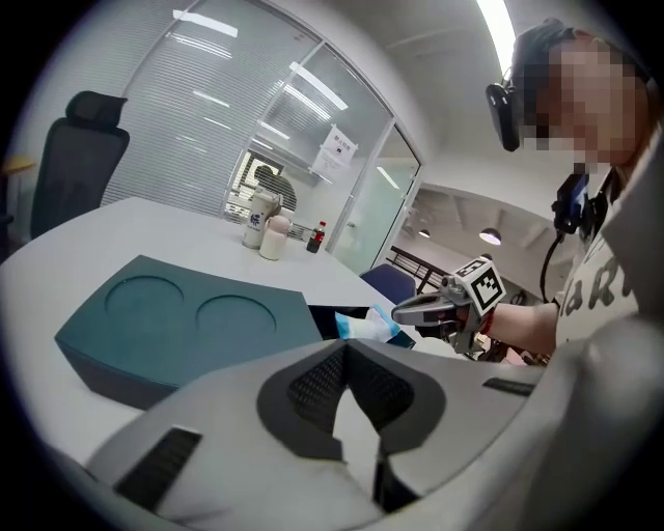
[request] What's the 3D distance pixel x=226, y=342 to pixel x=244, y=308, in mm?
[reply] 51
[request] Less than 600mm from the camera: is that where the packet @ x=367, y=327 is? Don't guess: give absent if it isn't shown.
[reply] Yep.
